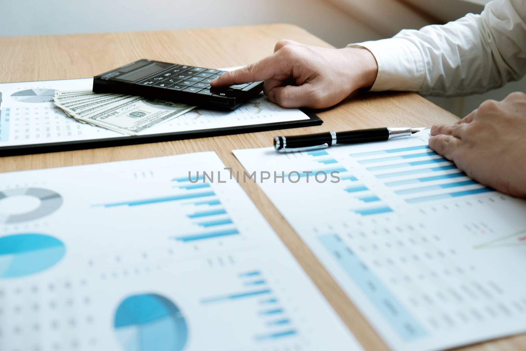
(1) From end to end, how long is the black fountain pen in inches?
Solution: 5.5 inches.
(2) From end to end, how long is the black calculator at <175, 85> in inches?
Solution: 6.8 inches.
(3) From end to end, how long is the pen clip in inches?
Solution: 1.9 inches.
(4) How wide is the shirt cuff, so I know how far to open the claw in inches?
Solution: 2.7 inches.
(5) How far into the scene is the black calculator at <175, 85>, counting from the camera in inches?
Solution: 29.9 inches.
(6) i need the depth for the shirt cuff
Measure in inches.
Solution: 32.1 inches.
